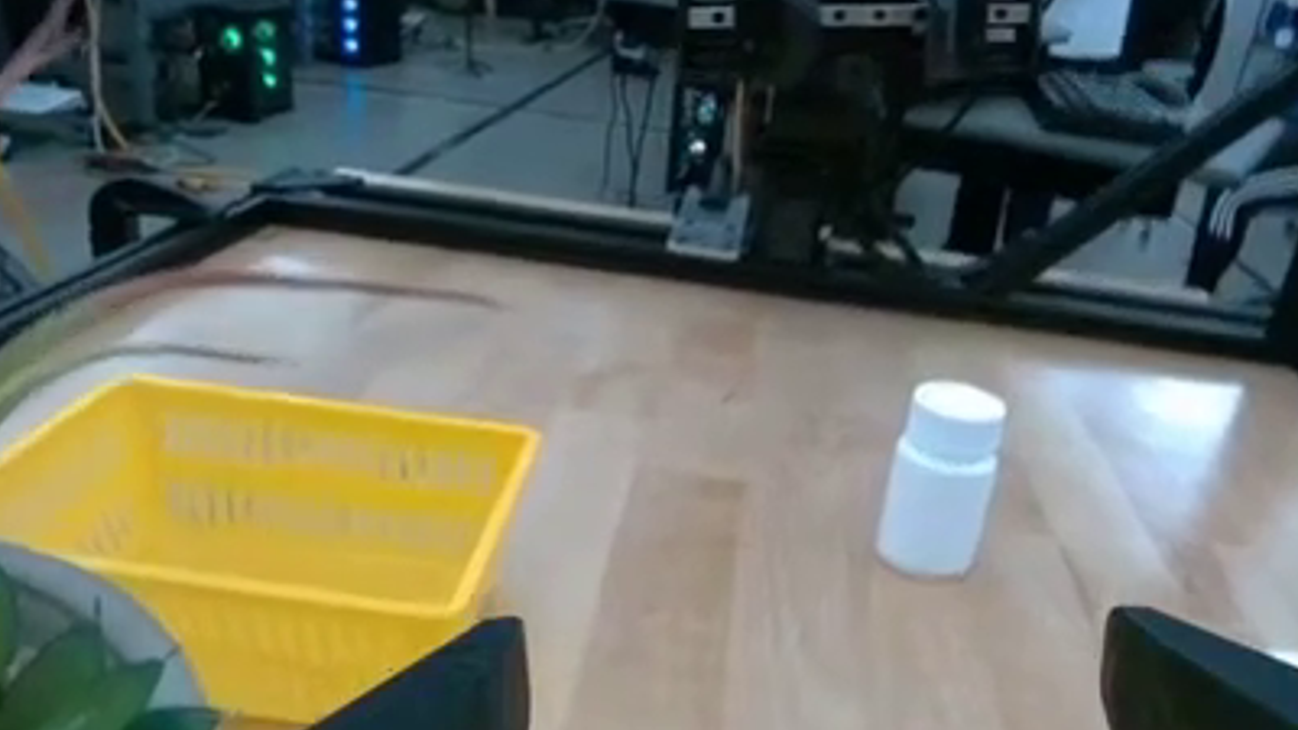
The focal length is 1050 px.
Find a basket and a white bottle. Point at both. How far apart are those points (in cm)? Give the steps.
Basket: pixel (290, 517), depth ≈ 37.7 cm
White bottle: pixel (945, 462), depth ≈ 40.1 cm
Offset across the image ≈ 24.1 cm
Depth offset = 40.1 - 37.7 = 2.4 cm
Distance = sqrt(offset across the image^2 + depth offset^2) = sqrt(24.1^2 + 2.4^2) = 24.2 cm
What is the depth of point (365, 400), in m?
0.495
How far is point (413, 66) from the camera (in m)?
3.739
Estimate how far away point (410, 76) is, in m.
3.723
